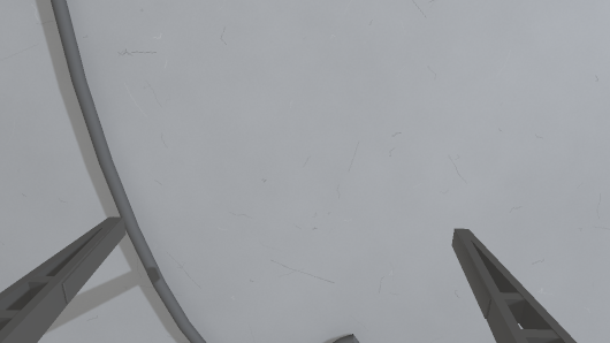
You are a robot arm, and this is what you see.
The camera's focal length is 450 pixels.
Input: I need the distance from the fingertips to point (59, 22).
a. 4.8 inches b. 3.0 inches
Output: a.
Input: Along the direction of approach, how far does point (420, 239) lie ahead of the tips?
a. 2.5 inches b. 3.8 inches
Output: a.
Input: Is point (420, 239) leftwards compared to the claw?
a. Yes b. No
Output: b.
Input: In the picture from the camera on the wrist, what's the up/down difference between point (420, 239) and the gripper's direction line?
a. down by 1.6 inches b. up by 1.6 inches
Output: a.
